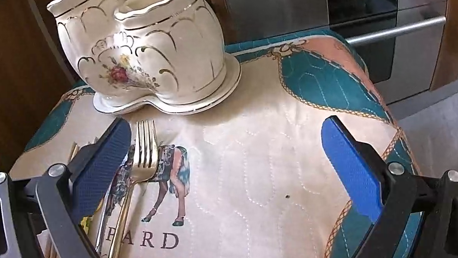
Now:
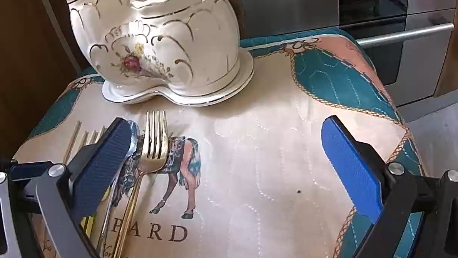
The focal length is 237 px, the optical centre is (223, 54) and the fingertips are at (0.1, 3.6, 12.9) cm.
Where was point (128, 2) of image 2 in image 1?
[112, 14]
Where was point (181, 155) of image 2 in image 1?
[171, 163]
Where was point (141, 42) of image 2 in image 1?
[126, 53]
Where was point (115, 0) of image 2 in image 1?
[100, 12]
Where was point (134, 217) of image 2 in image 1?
[127, 226]
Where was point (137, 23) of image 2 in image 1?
[121, 35]
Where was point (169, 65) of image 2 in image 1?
[154, 75]
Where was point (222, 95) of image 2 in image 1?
[208, 102]
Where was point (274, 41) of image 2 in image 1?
[262, 45]
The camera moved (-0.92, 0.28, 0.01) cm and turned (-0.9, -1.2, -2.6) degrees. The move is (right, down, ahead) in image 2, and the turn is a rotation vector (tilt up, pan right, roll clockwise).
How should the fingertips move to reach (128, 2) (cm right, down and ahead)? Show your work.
Match in image 1: (112, 14)
Lens distortion: too large to triangulate
Estimated depth ≈ 20.2 cm
Right of the camera ≈ -8.7 cm
Down from the camera ≈ -4.7 cm
Offset = (right, down, depth) - fingertips = (-8.7, -4.7, 20.2) - (0.1, 3.6, 12.9) = (-8.8, -8.3, 7.3) cm
Would the fingertips close on that exact spot? no
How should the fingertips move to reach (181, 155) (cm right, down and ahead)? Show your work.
Match in image 1: (171, 163)
Lens distortion: too large to triangulate
Estimated depth ≈ 18.6 cm
Right of the camera ≈ -3.6 cm
Down from the camera ≈ 8.5 cm
Offset = (right, down, depth) - fingertips = (-3.6, 8.5, 18.6) - (0.1, 3.6, 12.9) = (-3.7, 4.9, 5.7) cm
Would the fingertips close on that exact spot? no
